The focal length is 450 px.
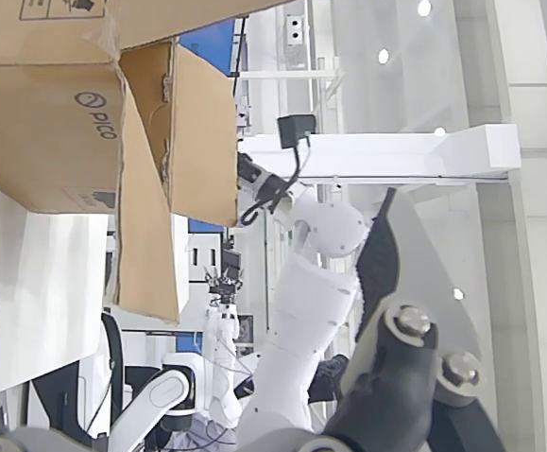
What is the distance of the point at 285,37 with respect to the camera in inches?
328.56

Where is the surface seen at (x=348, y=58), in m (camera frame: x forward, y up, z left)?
(9.004, 3.255, -1.444)

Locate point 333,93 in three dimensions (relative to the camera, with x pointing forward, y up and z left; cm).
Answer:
(893.4, 254.9, -115.0)

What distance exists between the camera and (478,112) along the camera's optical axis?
826.0 cm

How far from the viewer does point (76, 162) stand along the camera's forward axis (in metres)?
0.334

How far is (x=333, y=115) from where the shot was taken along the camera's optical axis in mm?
8976

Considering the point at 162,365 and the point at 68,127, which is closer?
the point at 68,127

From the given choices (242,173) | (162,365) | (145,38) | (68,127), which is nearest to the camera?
(145,38)

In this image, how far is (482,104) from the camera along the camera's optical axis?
8159 mm

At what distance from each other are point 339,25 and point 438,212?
13.340ft

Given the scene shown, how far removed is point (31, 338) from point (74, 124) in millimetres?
341

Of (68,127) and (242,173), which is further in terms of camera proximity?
(242,173)

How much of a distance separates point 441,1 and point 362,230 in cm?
900.2

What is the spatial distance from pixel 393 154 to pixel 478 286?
276.3 centimetres

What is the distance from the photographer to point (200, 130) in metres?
0.582

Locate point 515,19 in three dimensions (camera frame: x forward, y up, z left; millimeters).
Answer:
(7512, 3201, -3712)

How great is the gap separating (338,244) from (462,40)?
8838 mm

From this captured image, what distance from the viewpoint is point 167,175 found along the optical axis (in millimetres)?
514

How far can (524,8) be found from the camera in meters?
7.541

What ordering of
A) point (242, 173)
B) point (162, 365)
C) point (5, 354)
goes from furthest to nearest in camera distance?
point (162, 365) → point (242, 173) → point (5, 354)

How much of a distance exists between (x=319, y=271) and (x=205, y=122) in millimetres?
262

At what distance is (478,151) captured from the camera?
7.576 meters

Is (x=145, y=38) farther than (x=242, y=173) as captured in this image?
No
